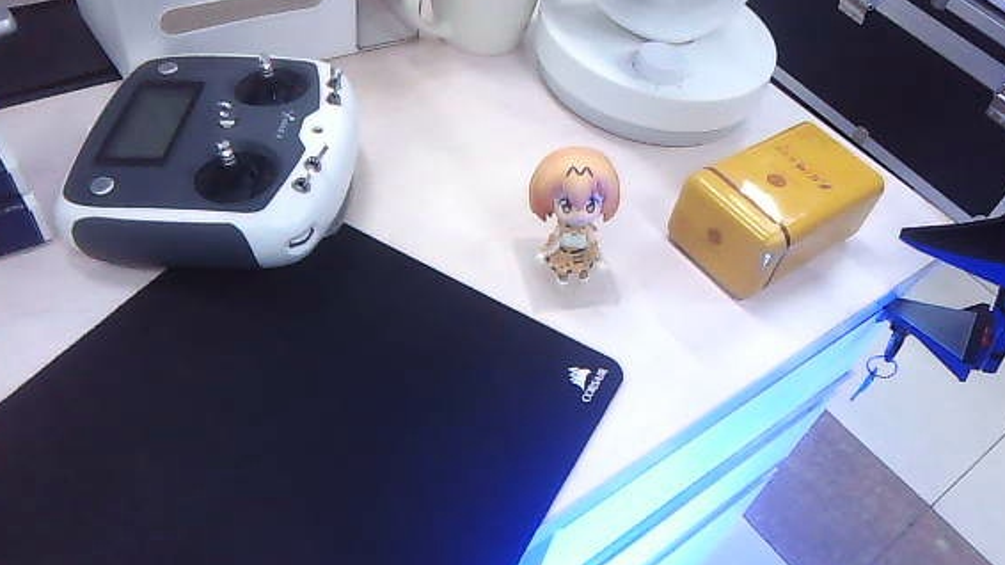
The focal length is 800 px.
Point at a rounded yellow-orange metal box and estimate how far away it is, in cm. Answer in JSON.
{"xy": [775, 205], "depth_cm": 54.2}
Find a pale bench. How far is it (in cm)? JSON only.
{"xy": [458, 164], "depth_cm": 60.2}
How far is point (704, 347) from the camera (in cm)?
53.4
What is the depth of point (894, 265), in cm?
62.2
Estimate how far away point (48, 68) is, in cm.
58.1
